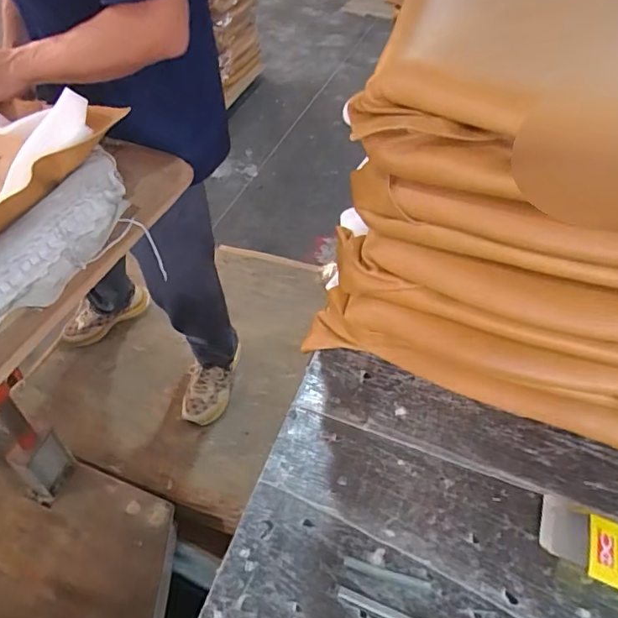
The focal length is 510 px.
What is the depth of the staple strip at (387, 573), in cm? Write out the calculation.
Edge pixels: (343, 561), (431, 589)
Actual size ≈ 11.1 cm
Apparent size = √((431 − 343)² + (589 − 561)²) = 92 px
Distance from the camera = focal length × actual size / apparent size = 510 × 11.1 / 92 = 61.5 cm
